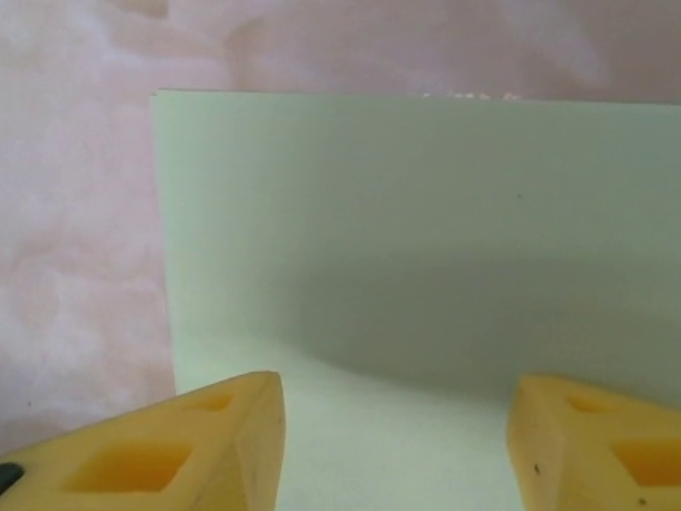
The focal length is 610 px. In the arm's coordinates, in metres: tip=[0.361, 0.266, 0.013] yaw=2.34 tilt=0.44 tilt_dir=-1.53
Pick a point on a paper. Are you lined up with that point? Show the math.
Paper: pixel (410, 253)
Where the gripper would land: (412, 387)
Offset right in the image ≈ 0.000 m
Offset up in the image ≈ 0.023 m
Image right, in the arm's axes = (cos(yaw), sin(yaw)) = (cos(2.34), sin(2.34)) = (-0.696, 0.718)
Image up, in the arm's axes = (-sin(yaw), cos(yaw)) = (-0.718, -0.696)
Move = offset right × image right + offset up × image up = 0.000 × (-0.696, 0.718) + 0.023 × (-0.718, -0.696) = (-0.017, -0.016) m
New position = tip + move = (0.361, 0.266) + (-0.017, -0.016) = (0.344, 0.250) m
Distance to move = √((-0.017)² + (-0.016)²) = 0.023 m
Lined up (within 0.02 m)? 0.023 ≥ 0.02, so no
